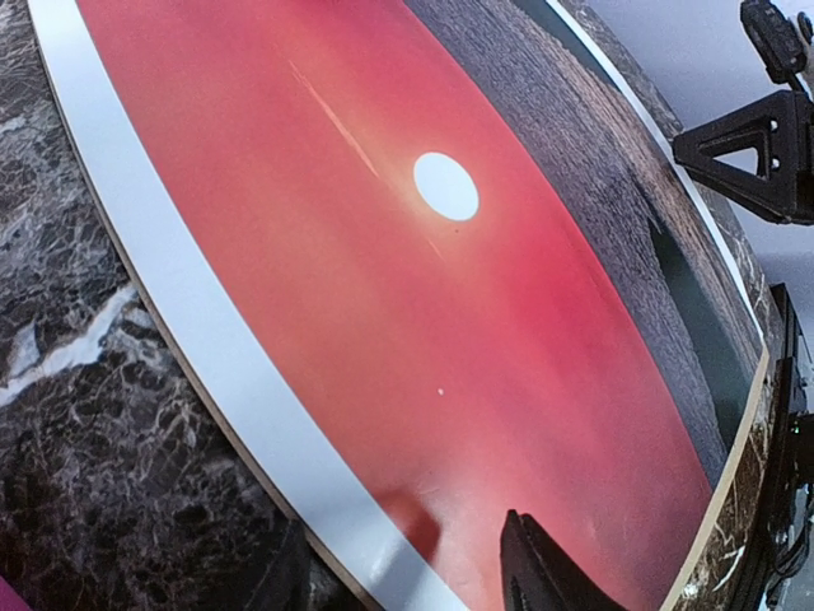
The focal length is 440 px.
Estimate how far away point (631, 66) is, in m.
0.30
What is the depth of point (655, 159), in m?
0.25
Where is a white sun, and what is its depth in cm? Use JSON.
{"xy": [448, 190], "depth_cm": 14.5}
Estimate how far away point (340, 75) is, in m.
0.14
